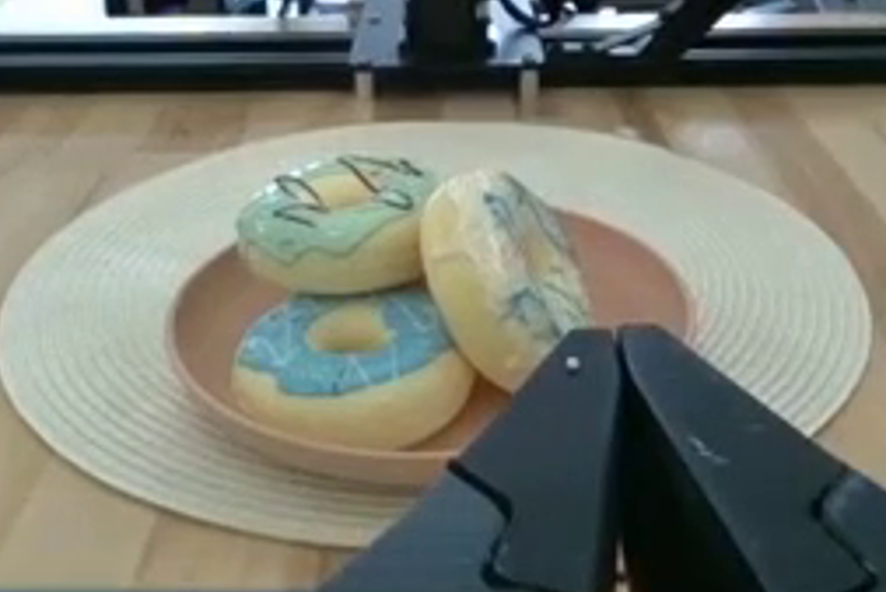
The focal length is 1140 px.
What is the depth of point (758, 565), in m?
0.063
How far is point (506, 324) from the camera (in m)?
0.357
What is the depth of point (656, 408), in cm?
8.6
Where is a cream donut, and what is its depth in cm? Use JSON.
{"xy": [506, 292], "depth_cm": 36.0}
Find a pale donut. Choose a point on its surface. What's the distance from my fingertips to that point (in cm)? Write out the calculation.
Where the fingertips would meet: pixel (624, 384), depth ≈ 11.0 cm
Pale donut: pixel (351, 373), depth ≈ 36.9 cm
Forward = object depth - fingertip depth = 36.9 - 11.0 = 25.9 cm
Right of the fingertips ≈ -6.4 cm
Down from the fingertips ≈ 4.2 cm
Straight-line distance = √(forward² + right² + down²) = √(25.9² + (-6.4)² + 4.2²) = 27.0 cm
